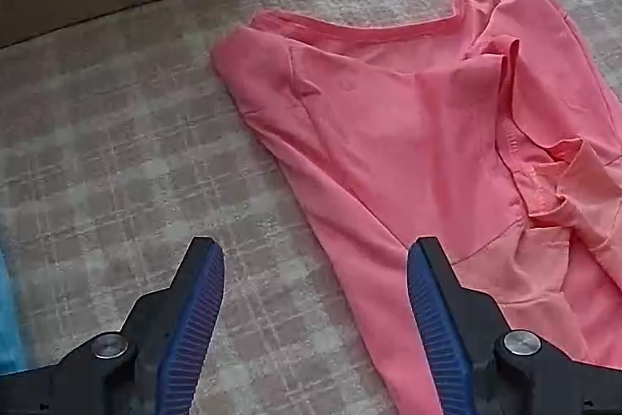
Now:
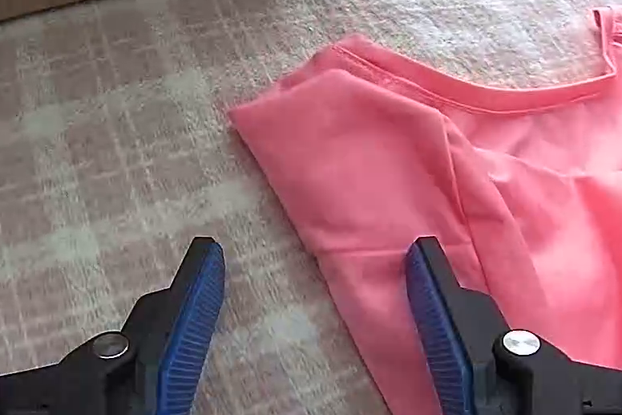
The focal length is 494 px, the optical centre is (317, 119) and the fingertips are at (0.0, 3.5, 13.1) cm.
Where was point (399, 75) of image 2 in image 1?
[293, 24]
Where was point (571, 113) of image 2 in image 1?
[418, 40]
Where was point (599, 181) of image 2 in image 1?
[424, 75]
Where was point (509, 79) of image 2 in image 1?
[380, 30]
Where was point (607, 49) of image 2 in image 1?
[457, 2]
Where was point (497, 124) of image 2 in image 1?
[361, 47]
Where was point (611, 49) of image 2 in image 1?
[460, 2]
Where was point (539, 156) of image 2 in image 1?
[388, 65]
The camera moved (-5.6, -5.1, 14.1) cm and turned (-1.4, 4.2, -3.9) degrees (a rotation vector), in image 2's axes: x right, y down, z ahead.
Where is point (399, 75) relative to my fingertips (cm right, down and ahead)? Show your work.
In image 1: (293, 24)
Lens distortion: small
Without the rotation = (293, 24) rotated by (1.4, -4.2, 3.9) degrees = (263, 8)
Parallax in x = 263 - 399 = -136 px
Pixels from centre = 263 - 317 = -54 px
Depth = (focal length * move right - pixels from centre * move ahead) / parallax = (494 * (-5.6) - (-54) * 14.1) / (-136) = (-2766.4 - (-761.4)) / (-136) = -2005 / (-136) = 14.7 cm
Right of the camera = (x - centre x) * depth / focal length = (399 - 317) * 14.7 / 494 = 2.4 cm
Down from the camera = (y - centre y) * depth / focal length = (75 - 119) * 14.7 / 494 = -1.3 cm
From the fingertips = (right, down, depth) - fingertips = (2.4, -1.3, 14.7) - (0.0, 3.5, 13.1) = (2.4, -4.8, 1.6) cm
Is that point where the fingertips would close? no
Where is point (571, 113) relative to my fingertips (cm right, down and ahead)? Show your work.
In image 1: (418, 40)
Lens distortion: too large to triangulate
Depth ≈ 17.7 cm
Right of the camera ≈ 10.0 cm
Down from the camera ≈ -0.2 cm
From the fingertips = (right, down, depth) - fingertips = (10.0, -0.2, 17.7) - (0.0, 3.5, 13.1) = (10.0, -3.7, 4.6) cm
Is that point where the fingertips would close? no
